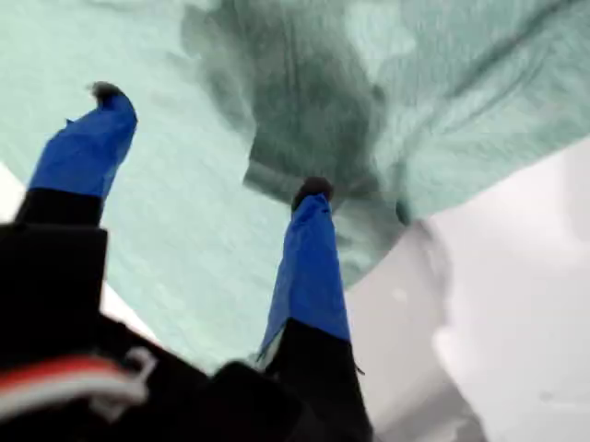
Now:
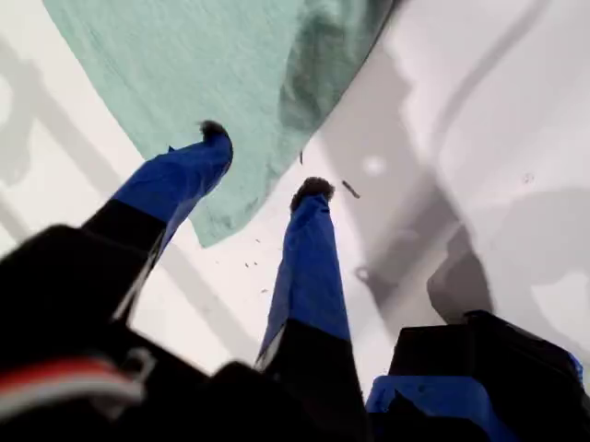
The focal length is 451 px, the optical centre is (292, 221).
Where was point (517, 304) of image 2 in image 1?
out of view
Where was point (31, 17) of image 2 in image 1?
out of view
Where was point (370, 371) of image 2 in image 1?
out of view
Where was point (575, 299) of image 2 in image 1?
out of view
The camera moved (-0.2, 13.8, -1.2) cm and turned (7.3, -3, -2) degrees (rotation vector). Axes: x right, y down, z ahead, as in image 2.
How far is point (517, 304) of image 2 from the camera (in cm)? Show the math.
Match in image 1: out of view, so can't triangulate
Estimated depth: about 27.1 cm
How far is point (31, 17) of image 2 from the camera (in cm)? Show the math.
Match in image 1: out of view, so can't triangulate
Estimated depth: about 34.1 cm
